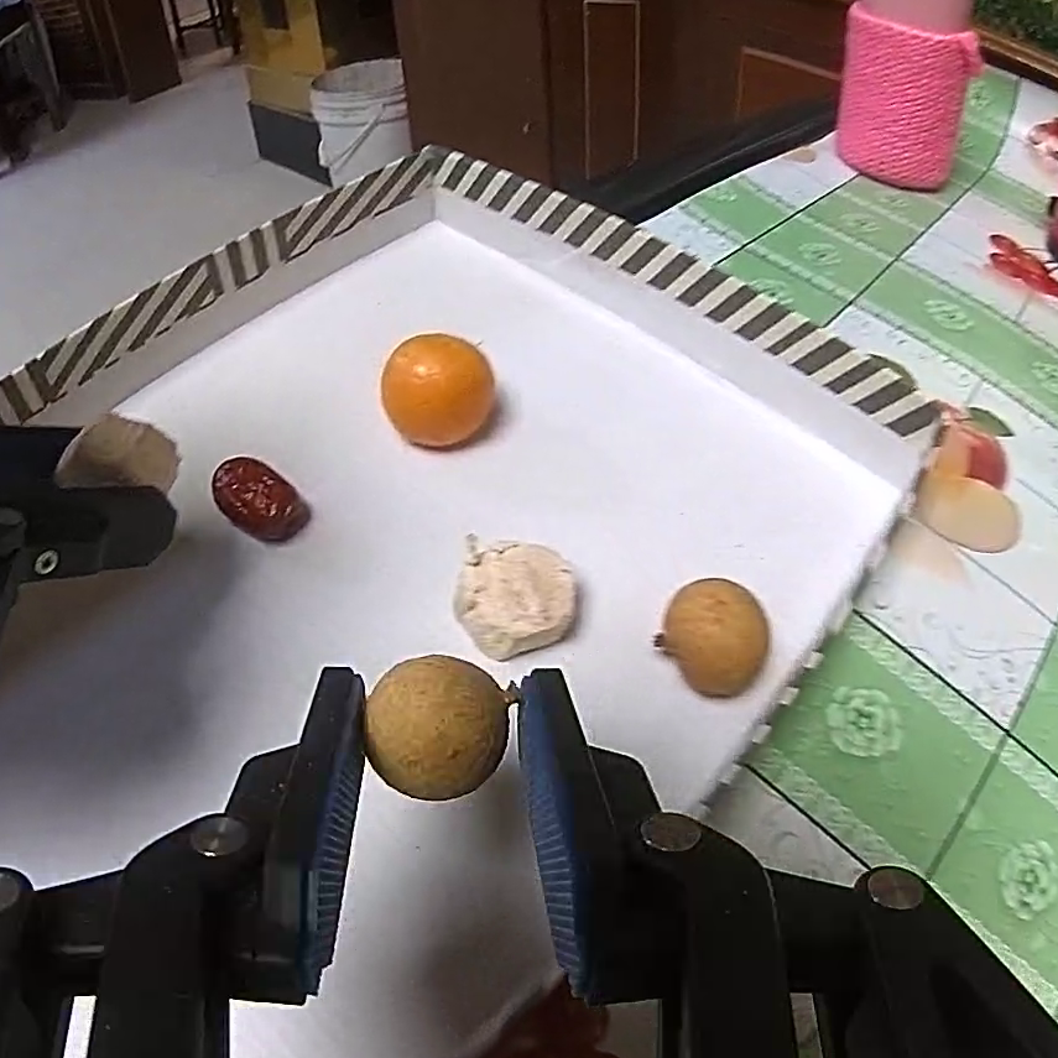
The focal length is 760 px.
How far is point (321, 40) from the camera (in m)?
1.764
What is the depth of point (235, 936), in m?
0.069
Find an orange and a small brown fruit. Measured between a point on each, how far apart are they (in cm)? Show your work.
Orange: at (439, 389), depth ~ 21.8 cm
Small brown fruit: at (714, 635), depth ~ 16.6 cm
Offset in the image plane ~ 8.9 cm
Depth offset = 21.8 - 16.6 = 5.2 cm
Distance = sqrt(offset in the image plane**2 + depth offset**2) = sqrt(8.9**2 + 5.2**2) = 10.3 cm
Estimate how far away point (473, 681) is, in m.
0.115
